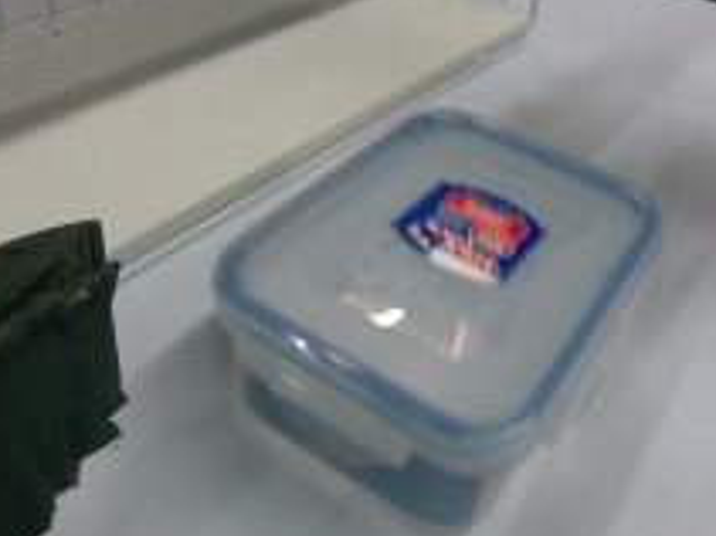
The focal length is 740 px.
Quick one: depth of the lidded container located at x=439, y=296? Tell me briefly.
187 millimeters, roughly.
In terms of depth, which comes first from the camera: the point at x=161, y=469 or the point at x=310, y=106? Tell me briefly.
The point at x=161, y=469 is the nearer one.
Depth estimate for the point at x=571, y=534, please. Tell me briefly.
Roughly 196 millimeters from the viewpoint.
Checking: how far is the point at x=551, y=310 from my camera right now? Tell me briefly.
Its depth is about 188 millimeters.
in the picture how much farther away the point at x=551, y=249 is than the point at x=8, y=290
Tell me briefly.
Roughly 130 millimeters farther from the camera.
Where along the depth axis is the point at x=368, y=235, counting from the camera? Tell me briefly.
Its depth is about 202 millimeters.
